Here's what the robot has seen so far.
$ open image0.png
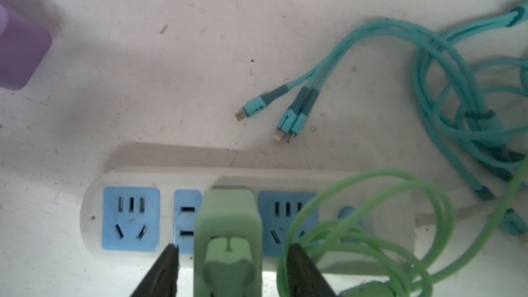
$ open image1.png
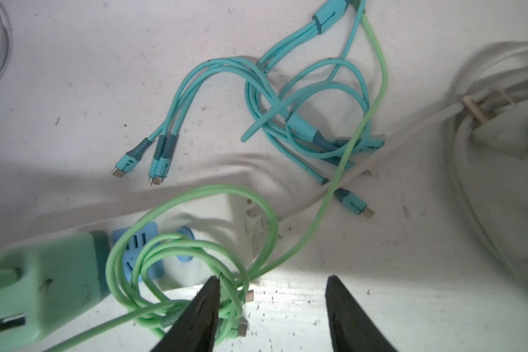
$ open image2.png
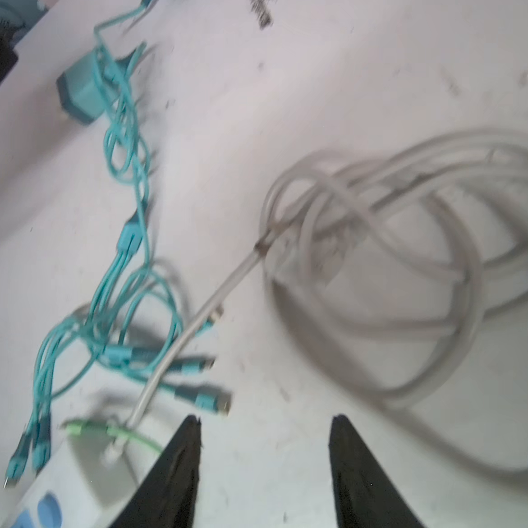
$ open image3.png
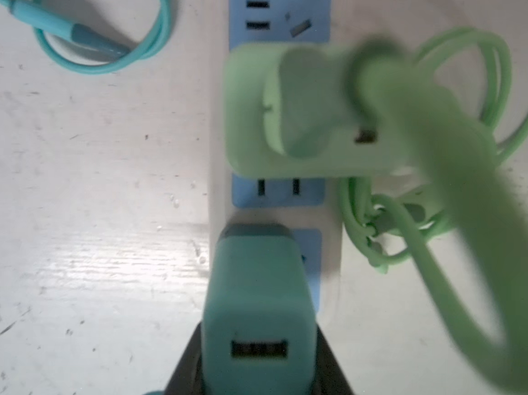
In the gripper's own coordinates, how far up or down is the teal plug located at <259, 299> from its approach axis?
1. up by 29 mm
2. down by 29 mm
1

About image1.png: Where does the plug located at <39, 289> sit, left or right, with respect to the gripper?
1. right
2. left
2

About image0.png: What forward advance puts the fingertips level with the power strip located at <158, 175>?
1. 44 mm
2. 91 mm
1

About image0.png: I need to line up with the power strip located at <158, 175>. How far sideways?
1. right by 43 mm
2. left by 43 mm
2

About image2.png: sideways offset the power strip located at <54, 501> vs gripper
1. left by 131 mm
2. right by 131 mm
1

